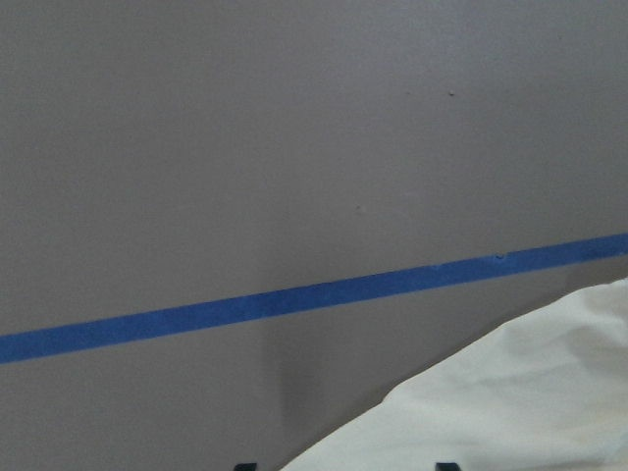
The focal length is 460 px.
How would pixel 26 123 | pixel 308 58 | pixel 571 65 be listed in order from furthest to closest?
pixel 571 65
pixel 308 58
pixel 26 123

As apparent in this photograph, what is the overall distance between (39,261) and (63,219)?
0.02m

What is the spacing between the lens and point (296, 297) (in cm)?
18.5

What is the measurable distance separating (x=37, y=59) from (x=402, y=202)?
0.517 feet

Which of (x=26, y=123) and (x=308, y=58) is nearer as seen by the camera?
(x=26, y=123)

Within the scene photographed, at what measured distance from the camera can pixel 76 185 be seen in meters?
0.17

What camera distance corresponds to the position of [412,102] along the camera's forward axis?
0.20 meters

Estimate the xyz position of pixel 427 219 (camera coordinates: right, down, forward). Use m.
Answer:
(0.049, -0.008, 0.199)

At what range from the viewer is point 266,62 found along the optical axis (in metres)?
0.19

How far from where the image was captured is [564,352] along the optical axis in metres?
0.20

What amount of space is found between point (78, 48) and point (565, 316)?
0.760 ft

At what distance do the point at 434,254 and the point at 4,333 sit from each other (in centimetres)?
16.9

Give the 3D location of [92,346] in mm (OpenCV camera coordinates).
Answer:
(-82, 40, 169)

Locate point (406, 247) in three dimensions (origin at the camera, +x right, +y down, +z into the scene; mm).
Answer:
(40, 4, 196)

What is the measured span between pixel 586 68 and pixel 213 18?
17.9 centimetres

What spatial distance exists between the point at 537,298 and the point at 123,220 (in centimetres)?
17.9

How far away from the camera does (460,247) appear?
20.0cm

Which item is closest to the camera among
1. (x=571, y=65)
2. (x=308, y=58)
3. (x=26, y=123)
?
(x=26, y=123)

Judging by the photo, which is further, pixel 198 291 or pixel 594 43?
pixel 594 43

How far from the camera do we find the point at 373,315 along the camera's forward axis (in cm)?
19.0

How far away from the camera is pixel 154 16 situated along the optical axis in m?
0.19

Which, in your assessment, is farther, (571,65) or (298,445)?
(571,65)

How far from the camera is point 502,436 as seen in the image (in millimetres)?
187
